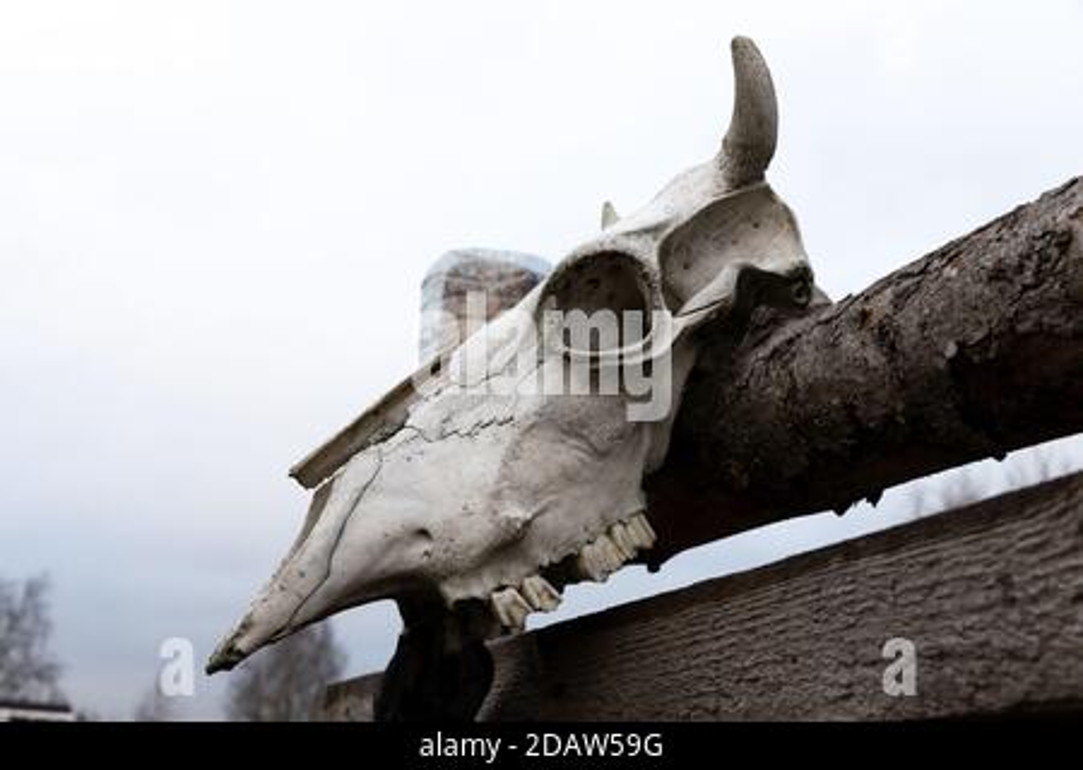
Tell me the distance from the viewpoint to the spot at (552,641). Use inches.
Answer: 45.6 inches.
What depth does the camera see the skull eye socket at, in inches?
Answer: 46.2 inches.
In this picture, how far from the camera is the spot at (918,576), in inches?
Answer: 35.2 inches.
